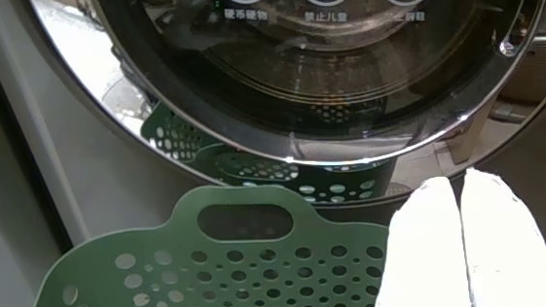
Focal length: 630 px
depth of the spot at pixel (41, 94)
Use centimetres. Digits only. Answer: 70.7
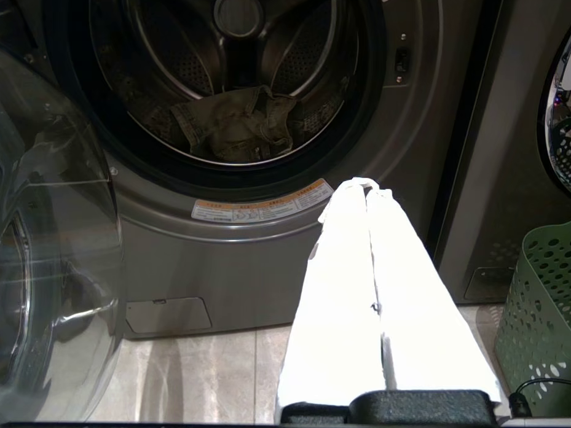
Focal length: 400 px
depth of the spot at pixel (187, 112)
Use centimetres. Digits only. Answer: 71.7
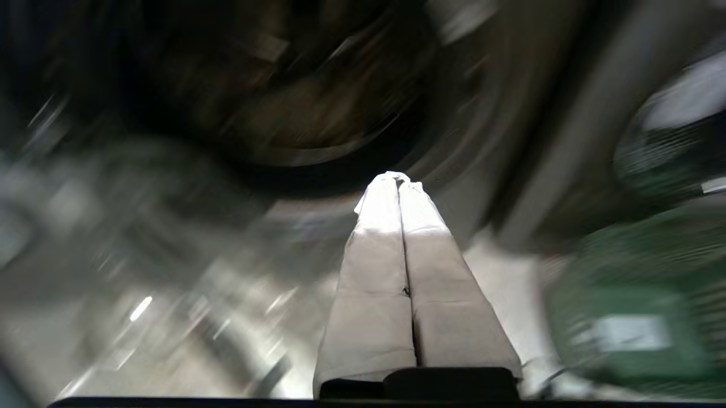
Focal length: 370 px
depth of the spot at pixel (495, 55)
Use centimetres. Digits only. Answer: 41.1
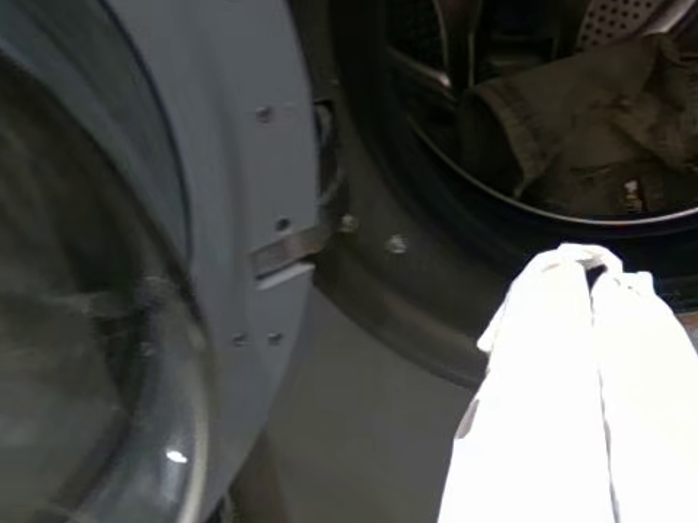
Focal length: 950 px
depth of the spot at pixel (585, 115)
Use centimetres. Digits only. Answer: 73.6
